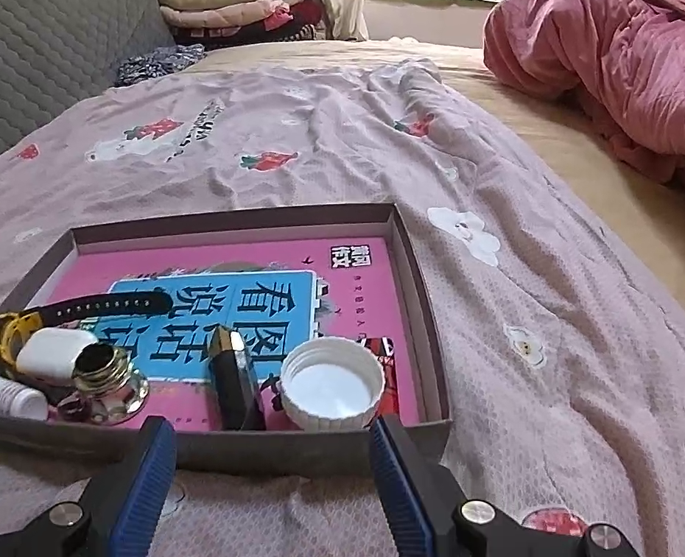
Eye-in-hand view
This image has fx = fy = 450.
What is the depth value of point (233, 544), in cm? 17.9 centimeters
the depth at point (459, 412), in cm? 22.6 centimeters
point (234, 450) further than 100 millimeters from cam Yes
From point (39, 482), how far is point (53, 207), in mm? 396 millimeters
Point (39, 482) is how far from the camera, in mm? 194 millimeters
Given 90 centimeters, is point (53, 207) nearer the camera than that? Yes
